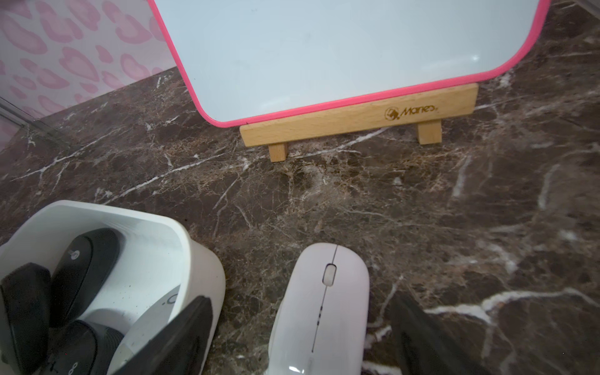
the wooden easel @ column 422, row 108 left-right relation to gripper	Right.
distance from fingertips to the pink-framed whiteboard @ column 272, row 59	177 millimetres.
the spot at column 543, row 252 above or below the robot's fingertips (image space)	Above.
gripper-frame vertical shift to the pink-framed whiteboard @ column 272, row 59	100 millimetres up.
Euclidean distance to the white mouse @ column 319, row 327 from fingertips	53 millimetres.
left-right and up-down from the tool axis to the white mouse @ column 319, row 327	13 millimetres right / 47 millimetres down.
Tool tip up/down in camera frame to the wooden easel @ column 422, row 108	Up.
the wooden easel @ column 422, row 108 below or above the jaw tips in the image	Above.
